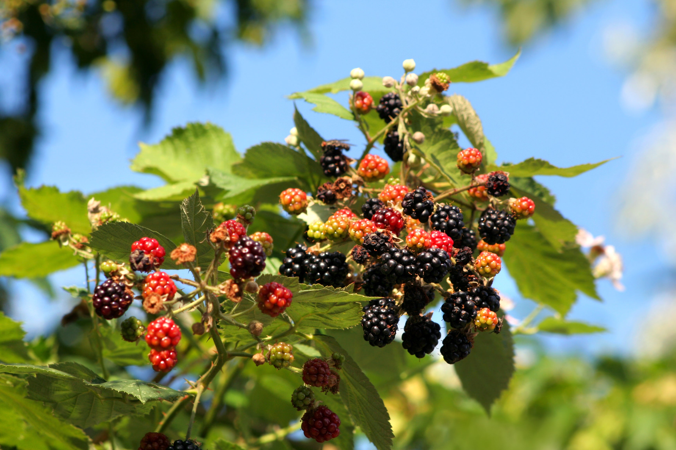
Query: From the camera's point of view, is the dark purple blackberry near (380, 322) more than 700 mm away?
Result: no
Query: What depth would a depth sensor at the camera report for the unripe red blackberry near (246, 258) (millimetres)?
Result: The z-distance from the camera to the unripe red blackberry near (246, 258) is 298 mm.
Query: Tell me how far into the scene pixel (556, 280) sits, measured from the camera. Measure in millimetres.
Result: The camera is separated from pixel (556, 280) by 488 mm.
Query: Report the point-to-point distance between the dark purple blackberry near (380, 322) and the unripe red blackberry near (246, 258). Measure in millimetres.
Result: The 3D distance between the dark purple blackberry near (380, 322) and the unripe red blackberry near (246, 258) comes to 69 mm.
